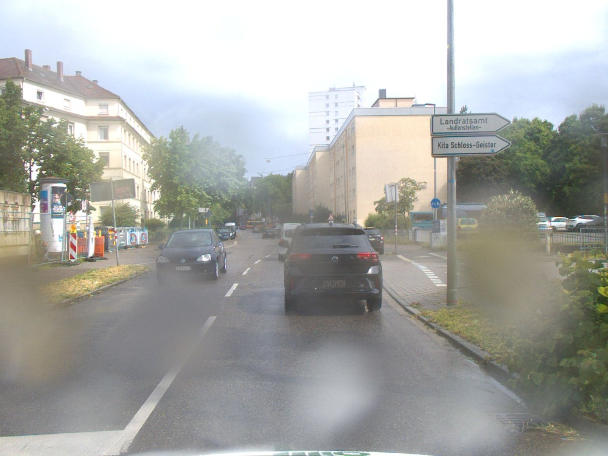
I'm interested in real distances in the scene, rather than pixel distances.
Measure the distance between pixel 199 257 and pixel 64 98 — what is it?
5721 cm

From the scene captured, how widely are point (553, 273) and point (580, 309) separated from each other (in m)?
0.63

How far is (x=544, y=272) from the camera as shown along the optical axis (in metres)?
5.58

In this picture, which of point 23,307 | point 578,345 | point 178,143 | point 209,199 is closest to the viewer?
point 578,345

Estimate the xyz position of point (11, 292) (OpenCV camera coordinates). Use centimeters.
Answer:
(-685, 145, 1422)

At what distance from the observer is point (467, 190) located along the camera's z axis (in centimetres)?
7953

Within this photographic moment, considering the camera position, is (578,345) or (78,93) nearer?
(578,345)

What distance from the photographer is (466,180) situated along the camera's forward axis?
3105 inches

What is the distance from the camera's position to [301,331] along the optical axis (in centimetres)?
1041

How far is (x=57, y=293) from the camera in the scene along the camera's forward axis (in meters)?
13.6

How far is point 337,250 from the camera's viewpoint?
1045cm

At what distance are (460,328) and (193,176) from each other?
5189 cm

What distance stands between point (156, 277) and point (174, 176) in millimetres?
40984

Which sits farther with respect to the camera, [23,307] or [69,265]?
[69,265]

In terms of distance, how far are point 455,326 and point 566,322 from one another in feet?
12.3

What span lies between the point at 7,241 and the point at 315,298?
58.8 feet

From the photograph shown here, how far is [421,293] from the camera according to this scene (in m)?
12.7

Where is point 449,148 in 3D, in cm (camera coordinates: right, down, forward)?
(263, -138, 1117)

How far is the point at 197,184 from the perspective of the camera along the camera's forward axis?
59471mm

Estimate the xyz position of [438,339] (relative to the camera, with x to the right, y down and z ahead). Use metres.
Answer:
(1.81, 1.44, 8.35)

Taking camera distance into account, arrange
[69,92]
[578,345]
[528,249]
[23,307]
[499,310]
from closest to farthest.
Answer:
1. [578,345]
2. [499,310]
3. [23,307]
4. [528,249]
5. [69,92]

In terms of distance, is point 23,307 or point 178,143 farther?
point 178,143

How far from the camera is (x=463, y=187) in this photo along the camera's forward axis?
255ft
